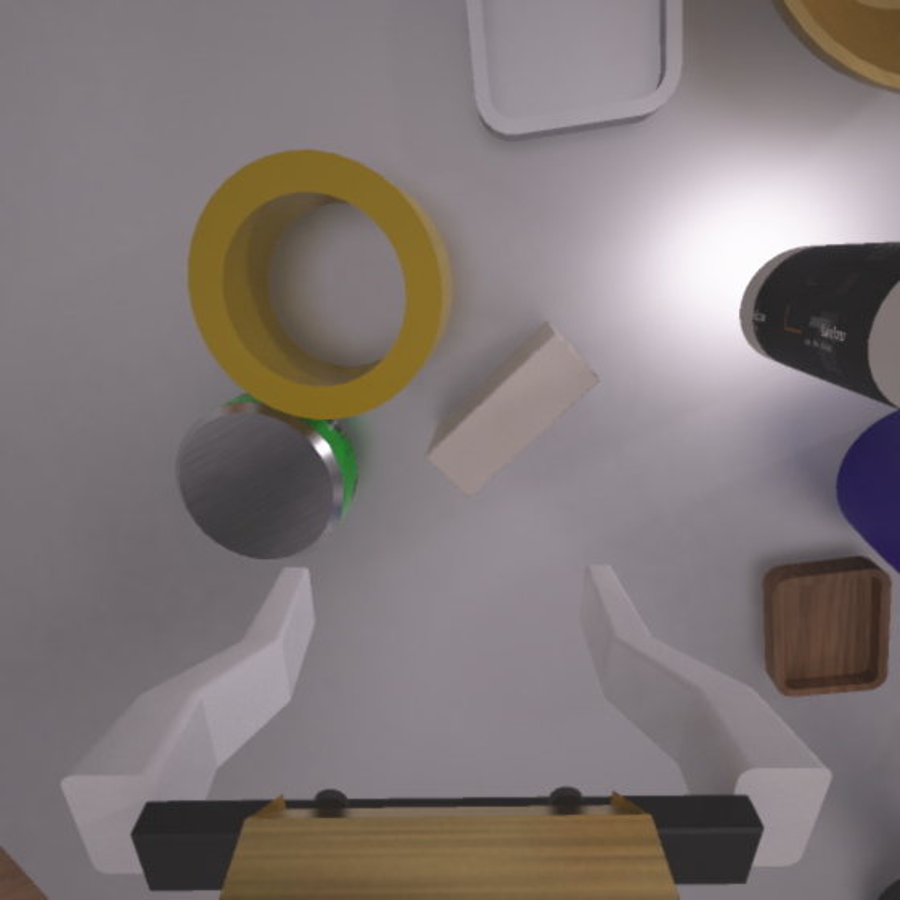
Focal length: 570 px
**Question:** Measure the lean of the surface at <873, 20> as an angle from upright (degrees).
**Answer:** 54 degrees

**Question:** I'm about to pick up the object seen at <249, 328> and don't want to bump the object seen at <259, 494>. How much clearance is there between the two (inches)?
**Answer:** 0.2 in

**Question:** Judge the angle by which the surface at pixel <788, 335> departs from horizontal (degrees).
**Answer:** 90 degrees

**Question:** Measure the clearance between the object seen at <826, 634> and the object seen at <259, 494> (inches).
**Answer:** 8.8 in

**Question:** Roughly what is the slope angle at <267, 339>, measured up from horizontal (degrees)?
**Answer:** 90 degrees

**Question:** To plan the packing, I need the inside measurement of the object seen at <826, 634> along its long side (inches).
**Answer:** 2.6 in

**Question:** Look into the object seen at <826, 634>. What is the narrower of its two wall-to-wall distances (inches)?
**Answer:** 1.8 in

